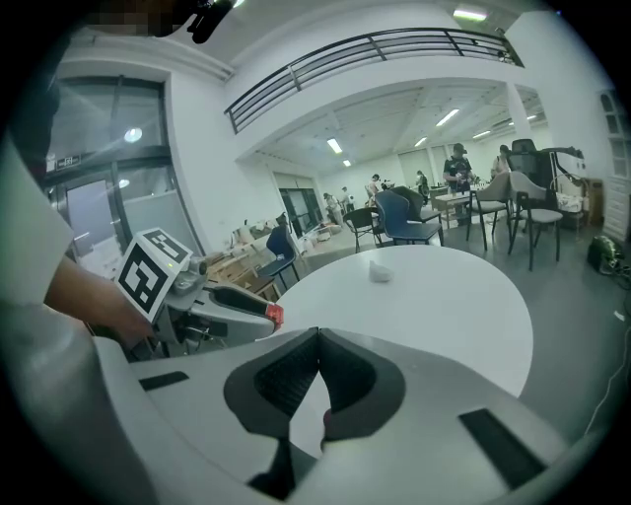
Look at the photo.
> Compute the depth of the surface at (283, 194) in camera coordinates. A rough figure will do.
Depth: 420 centimeters.
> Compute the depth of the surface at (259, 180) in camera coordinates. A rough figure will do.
Depth: 314 centimeters.
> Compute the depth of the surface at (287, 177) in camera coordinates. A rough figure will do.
Depth: 459 centimeters.
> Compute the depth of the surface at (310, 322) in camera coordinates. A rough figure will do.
Depth: 28 centimeters.
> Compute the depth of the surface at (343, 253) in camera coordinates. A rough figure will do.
Depth: 267 centimeters.
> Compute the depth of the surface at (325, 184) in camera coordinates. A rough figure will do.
Depth: 550 centimeters.
